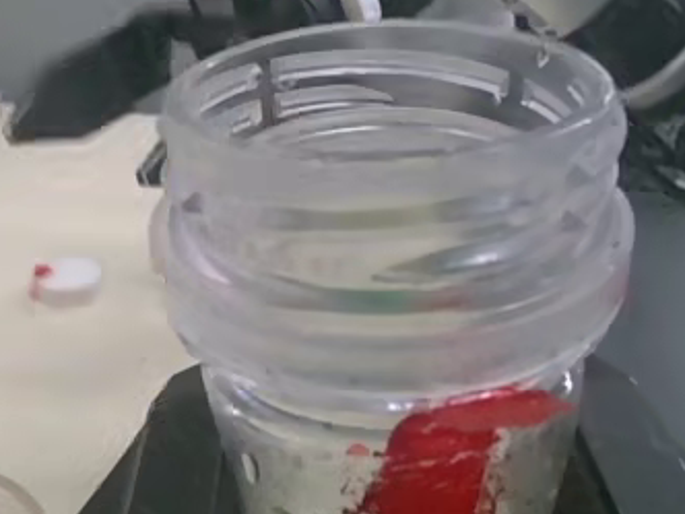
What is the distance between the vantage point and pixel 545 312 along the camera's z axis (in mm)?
61

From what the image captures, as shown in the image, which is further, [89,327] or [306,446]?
[89,327]

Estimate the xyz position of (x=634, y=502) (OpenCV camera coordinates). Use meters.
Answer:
(0.022, 0.019, 0.061)

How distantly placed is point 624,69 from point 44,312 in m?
0.301

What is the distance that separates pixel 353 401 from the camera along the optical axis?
6.0 cm

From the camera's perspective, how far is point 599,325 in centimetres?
6.5

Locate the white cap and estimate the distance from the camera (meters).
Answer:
(67, 277), 0.429 meters

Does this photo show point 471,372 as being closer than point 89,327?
Yes

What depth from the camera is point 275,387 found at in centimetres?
6.2

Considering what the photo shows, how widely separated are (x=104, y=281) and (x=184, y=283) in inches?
15.76

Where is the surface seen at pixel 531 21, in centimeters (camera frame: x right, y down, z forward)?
(7.5, -9.3, 32.9)

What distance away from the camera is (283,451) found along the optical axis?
0.064 metres

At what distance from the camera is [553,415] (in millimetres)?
64

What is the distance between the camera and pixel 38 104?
0.854 ft

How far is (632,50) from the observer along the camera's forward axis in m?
0.328

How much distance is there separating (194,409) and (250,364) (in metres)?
0.014
